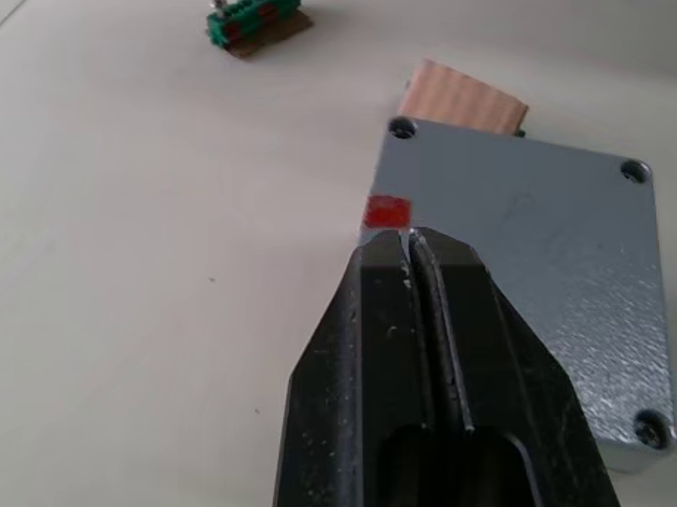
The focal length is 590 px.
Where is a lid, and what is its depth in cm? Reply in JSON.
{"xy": [547, 238], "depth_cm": 14.6}
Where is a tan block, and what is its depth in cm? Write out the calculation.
Position in the image: (469, 99)
Endpoints: (409, 85), (520, 126)
Span in the image = sqrt((520 - 409)**2 + (126 - 85)**2) = 118 px
Real span ~ 4.4 cm
Depth = focal length * real span / span in the image = 590 * 4.4 / 118 = 22.0 cm
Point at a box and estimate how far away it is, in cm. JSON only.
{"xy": [525, 279], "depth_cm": 13.9}
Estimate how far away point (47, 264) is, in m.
0.20
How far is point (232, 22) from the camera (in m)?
0.24
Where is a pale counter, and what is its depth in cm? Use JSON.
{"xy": [68, 235], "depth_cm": 20.4}
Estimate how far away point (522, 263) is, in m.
0.14
